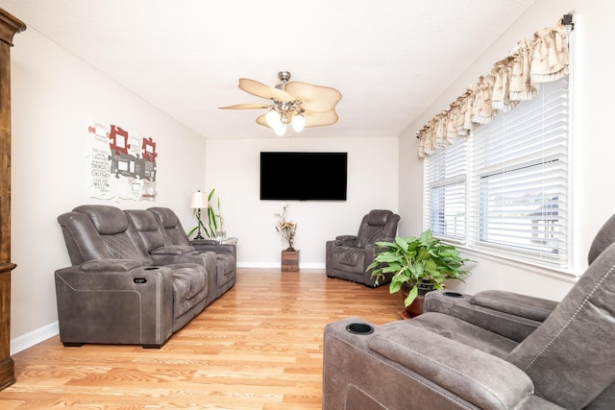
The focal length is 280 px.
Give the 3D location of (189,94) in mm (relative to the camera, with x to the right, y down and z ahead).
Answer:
(-1397, -1312, 3324)

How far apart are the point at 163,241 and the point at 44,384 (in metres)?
1.72

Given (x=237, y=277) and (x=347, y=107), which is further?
(x=237, y=277)

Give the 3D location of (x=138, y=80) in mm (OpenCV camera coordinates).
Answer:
(-1807, -1338, 3000)

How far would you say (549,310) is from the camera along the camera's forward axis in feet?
4.06

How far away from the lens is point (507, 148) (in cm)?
217

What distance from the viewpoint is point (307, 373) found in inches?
70.2

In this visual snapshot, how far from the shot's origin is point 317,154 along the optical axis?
5.08 m

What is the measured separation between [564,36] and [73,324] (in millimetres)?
3726

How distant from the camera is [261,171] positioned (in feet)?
16.8

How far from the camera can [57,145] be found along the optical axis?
7.78ft

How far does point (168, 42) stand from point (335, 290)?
3240 millimetres

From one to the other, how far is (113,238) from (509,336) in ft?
10.0

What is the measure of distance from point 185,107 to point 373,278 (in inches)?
135

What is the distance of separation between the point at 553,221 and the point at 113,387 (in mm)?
2842

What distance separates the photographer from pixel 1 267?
1.55 m

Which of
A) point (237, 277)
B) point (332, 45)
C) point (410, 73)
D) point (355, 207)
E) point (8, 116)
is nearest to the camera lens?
point (8, 116)

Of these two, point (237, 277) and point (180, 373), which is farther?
point (237, 277)

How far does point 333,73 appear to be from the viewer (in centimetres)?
278

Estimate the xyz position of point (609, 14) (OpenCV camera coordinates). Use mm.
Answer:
(1499, -943, 1389)

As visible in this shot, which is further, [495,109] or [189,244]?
[189,244]

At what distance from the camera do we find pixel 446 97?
3.16 meters

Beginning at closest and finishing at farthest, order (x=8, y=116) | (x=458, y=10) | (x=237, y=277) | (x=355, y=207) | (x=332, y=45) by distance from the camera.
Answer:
1. (x=8, y=116)
2. (x=458, y=10)
3. (x=332, y=45)
4. (x=237, y=277)
5. (x=355, y=207)
